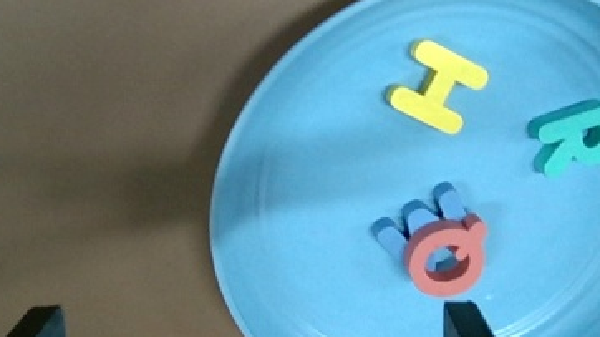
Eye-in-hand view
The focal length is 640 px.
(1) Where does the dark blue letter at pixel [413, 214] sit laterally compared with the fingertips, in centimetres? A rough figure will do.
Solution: right 6 centimetres
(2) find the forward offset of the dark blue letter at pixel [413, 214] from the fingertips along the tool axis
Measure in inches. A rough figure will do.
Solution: 4 inches
